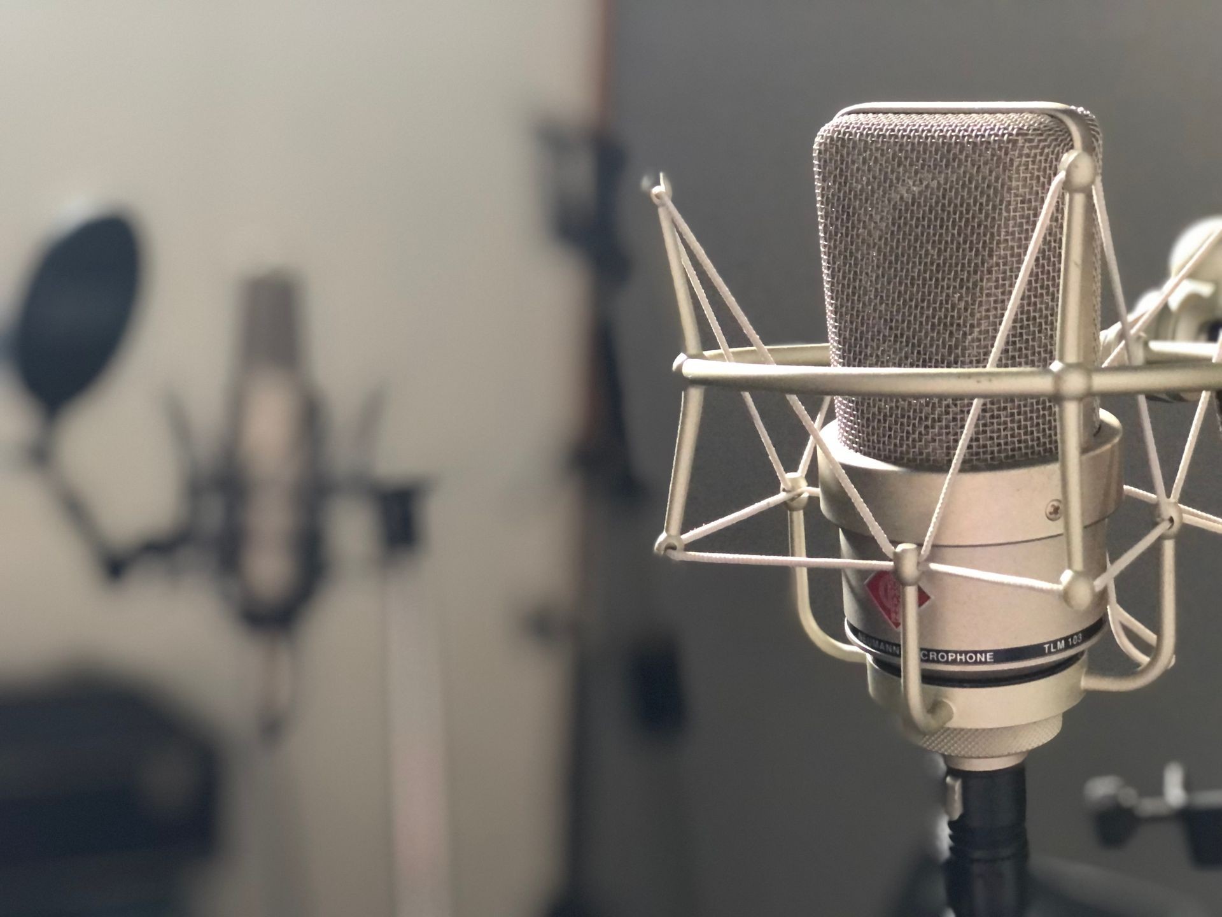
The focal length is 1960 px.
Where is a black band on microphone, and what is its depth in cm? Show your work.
Pixel: (979, 654)
Edge pixels: (856, 642), (1101, 627)
Span in pixels = sqrt((1101 - 856)^2 + (642 - 627)^2) = 245 px
Actual span ≈ 5.4 cm
Distance from the camera = focal length * actual span / span in pixels = 1960 * 5.4 / 245 = 43.2 cm
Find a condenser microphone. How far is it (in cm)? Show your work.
Pixel: (897, 453)
Edge pixels: (936, 115), (990, 765)
Span in pixels = sqrt((990 - 936)^2 + (765 - 115)^2) = 652 px
Actual span ≈ 14.4 cm
Distance from the camera = focal length * actual span / span in pixels = 1960 * 14.4 / 652 = 43.3 cm
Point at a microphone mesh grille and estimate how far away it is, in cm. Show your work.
Pixel: (941, 272)
Edge pixels: (934, 115), (948, 465)
Span in pixels = sqrt((948 - 934)^2 + (465 - 115)^2) = 350 px
Actual span ≈ 7.7 cm
Distance from the camera = focal length * actual span / span in pixels = 1960 * 7.7 / 350 = 43.1 cm
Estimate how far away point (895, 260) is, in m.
0.43
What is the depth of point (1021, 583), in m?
0.42
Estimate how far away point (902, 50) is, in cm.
64.4
